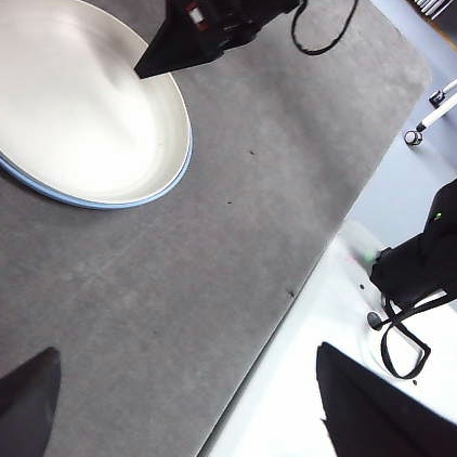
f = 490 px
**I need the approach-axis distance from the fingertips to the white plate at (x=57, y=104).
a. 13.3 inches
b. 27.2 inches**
a

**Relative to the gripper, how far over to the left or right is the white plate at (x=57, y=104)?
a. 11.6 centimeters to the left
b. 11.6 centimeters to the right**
a

